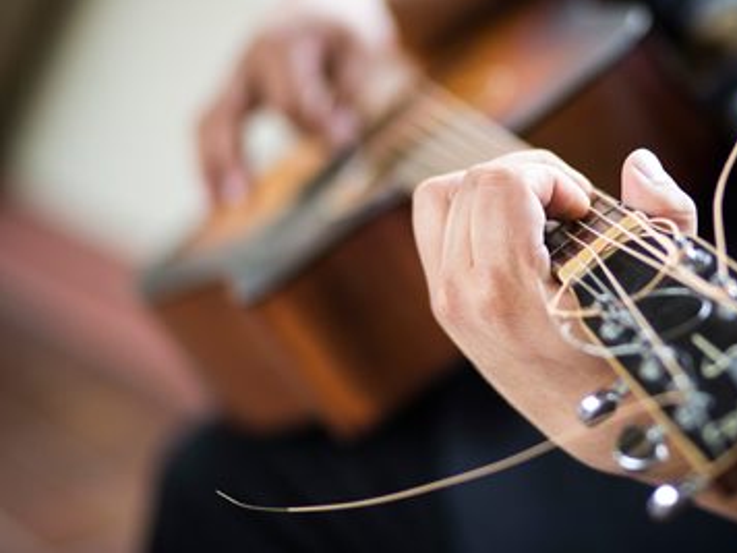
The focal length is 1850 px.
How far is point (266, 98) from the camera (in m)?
1.45
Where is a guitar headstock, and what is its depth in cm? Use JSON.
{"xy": [692, 342], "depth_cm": 73.0}
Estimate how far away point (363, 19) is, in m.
1.39
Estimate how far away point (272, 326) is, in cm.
121.7
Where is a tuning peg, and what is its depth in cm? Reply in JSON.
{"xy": [673, 498], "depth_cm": 70.1}
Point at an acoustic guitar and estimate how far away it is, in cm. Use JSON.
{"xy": [348, 214], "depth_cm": 121.2}
